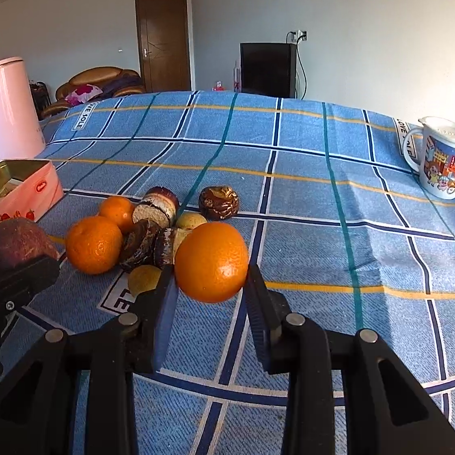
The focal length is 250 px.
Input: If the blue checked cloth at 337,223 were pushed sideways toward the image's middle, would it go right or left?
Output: left
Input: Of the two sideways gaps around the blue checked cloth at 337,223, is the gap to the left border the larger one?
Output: yes
